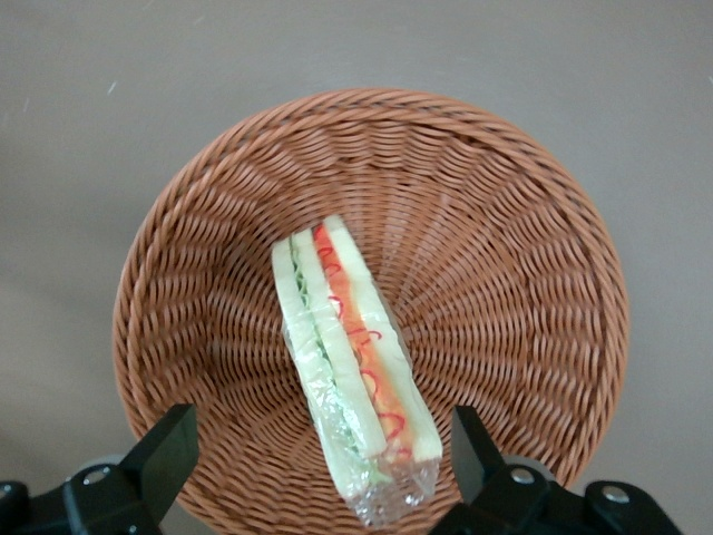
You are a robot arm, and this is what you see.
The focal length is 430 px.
is there a sandwich here
=> Yep.
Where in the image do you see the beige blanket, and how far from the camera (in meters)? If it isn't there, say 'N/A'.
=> N/A
Find the gripper displacement, left-right and up-down in the camera view, that aligns it with the basket at (501, 223). If it isn't there, say 'N/A'.
=> 0.103 m to the right, then 0.065 m up.
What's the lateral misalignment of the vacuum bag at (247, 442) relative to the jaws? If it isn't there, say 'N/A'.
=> N/A
